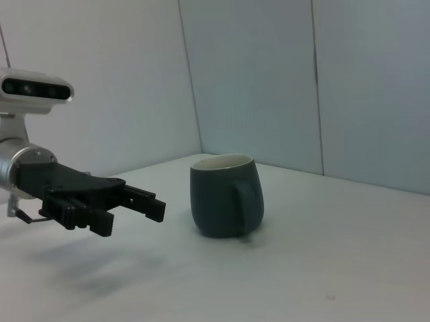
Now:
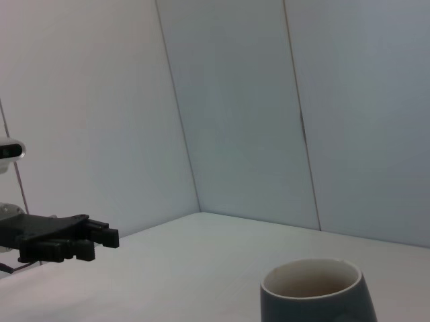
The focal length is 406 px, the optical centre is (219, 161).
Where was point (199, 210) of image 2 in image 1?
[201, 151]
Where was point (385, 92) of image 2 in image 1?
[408, 30]
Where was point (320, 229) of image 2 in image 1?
[323, 174]
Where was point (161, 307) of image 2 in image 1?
[160, 237]
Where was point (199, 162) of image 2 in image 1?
[204, 102]
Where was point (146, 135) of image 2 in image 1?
[151, 70]
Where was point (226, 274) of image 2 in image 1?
hidden
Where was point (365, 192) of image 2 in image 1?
[374, 137]
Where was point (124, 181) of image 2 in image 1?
[127, 117]
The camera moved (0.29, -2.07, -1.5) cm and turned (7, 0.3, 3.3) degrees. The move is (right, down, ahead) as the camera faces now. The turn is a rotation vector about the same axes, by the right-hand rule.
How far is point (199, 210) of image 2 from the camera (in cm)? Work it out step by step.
Same point in image 1: (201, 151)
Lens distortion: small
Corrected for the turn = (201, 151) rotated by (-7, -0.3, -3.3) degrees = (200, 202)
Parallax in y = 202 - 210 = -8 px, too small to triangulate
Depth by eye ~ 102.9 cm
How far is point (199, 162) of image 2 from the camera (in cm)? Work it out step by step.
Same point in image 1: (204, 102)
Lens distortion: small
Corrected for the turn = (204, 102) rotated by (-7, -0.3, -3.3) degrees = (200, 153)
Parallax in y = 153 - 162 = -9 px, too small to triangulate
Depth by eye ~ 97.5 cm
